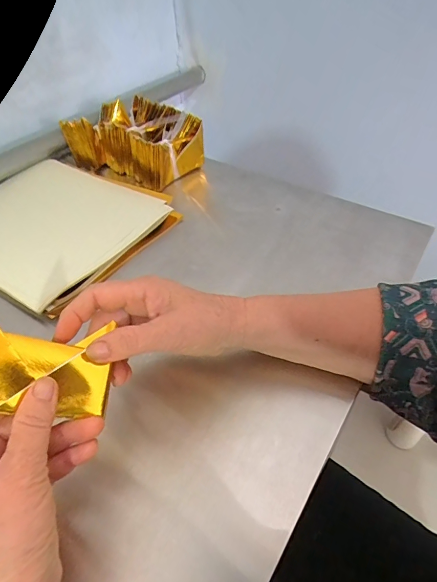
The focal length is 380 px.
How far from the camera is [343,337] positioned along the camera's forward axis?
308mm

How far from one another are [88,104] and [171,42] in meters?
0.231

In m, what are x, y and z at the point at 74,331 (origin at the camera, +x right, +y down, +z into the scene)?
(-0.108, 0.030, 0.286)

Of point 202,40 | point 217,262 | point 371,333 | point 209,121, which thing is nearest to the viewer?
point 371,333

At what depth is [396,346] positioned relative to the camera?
1.010 ft

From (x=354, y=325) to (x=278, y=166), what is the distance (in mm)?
672

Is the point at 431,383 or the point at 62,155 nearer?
the point at 431,383

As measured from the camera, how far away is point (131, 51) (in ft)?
2.480

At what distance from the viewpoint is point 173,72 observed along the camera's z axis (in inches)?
32.49

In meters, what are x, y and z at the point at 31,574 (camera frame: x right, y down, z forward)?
(-0.092, 0.140, 0.189)

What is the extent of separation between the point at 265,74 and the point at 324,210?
311mm

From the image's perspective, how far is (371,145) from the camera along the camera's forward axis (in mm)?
609

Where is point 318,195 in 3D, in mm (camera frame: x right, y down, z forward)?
(144, -138, 552)

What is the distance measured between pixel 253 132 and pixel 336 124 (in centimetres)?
27.3

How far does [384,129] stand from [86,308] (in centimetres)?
47.6

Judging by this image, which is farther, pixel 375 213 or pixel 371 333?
pixel 375 213

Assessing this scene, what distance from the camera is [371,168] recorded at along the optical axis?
27.12 inches

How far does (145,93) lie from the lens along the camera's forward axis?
83.2 centimetres

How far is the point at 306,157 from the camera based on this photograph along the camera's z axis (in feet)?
2.589

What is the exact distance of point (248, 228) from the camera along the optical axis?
0.489 metres

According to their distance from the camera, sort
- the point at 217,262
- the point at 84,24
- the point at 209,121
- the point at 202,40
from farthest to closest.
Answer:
1. the point at 209,121
2. the point at 202,40
3. the point at 84,24
4. the point at 217,262

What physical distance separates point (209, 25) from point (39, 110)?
1.135 ft

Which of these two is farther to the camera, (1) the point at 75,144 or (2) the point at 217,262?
(1) the point at 75,144
